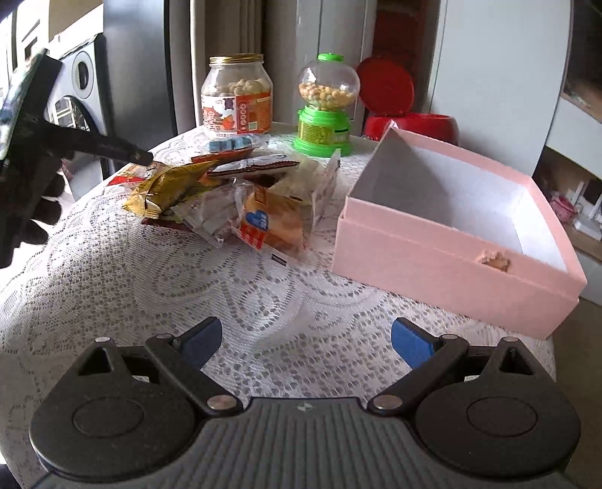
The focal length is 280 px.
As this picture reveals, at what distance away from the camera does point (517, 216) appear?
28.2 centimetres

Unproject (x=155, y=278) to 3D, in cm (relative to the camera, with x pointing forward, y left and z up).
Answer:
(19.8, 11.6, -2.0)

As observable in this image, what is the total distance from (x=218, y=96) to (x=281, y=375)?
15.52 inches

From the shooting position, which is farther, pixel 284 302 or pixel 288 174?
pixel 288 174

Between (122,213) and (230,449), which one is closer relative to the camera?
(230,449)

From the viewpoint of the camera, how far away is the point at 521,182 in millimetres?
270

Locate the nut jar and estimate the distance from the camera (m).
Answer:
(236, 96), 0.362 m

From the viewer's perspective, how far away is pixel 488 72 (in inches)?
23.27

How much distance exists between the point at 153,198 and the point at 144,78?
62.7 cm

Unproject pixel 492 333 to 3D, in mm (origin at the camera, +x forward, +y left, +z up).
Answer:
(173, -144, -61)

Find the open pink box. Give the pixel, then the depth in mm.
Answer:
(452, 245), 159 mm

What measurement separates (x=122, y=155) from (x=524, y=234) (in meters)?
0.427

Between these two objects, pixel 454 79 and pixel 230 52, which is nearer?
pixel 230 52

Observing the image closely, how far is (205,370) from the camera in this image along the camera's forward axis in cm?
14.9

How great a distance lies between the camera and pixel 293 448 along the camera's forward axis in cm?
4.3

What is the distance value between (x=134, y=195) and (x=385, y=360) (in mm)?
271

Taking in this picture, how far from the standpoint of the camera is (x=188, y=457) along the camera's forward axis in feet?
0.123

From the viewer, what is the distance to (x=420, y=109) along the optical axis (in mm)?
807

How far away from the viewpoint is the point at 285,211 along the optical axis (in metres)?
0.223

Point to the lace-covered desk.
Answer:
[113,271]
